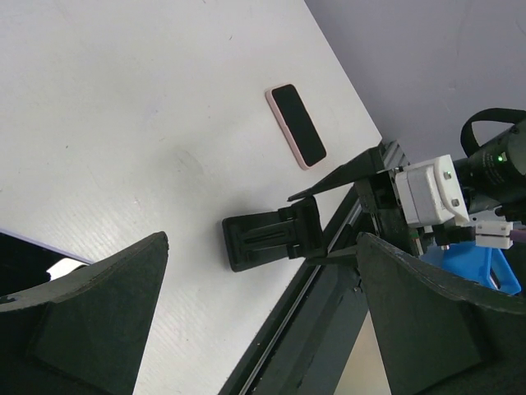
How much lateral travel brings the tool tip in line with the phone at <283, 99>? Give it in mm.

The lateral move that lines the hand up with the phone at <283, 99> is 33 millimeters to the right.

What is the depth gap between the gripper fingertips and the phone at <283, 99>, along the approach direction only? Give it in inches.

The phone at <283, 99> lies ahead of the gripper tips, along the gripper axis, by 15.9 inches.

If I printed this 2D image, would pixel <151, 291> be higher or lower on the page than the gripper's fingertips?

In the 2D image, pixel <151, 291> appears lower than the gripper's fingertips.

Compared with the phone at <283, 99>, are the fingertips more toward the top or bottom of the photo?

The fingertips are closer to the bottom edge than the phone at <283, 99>.

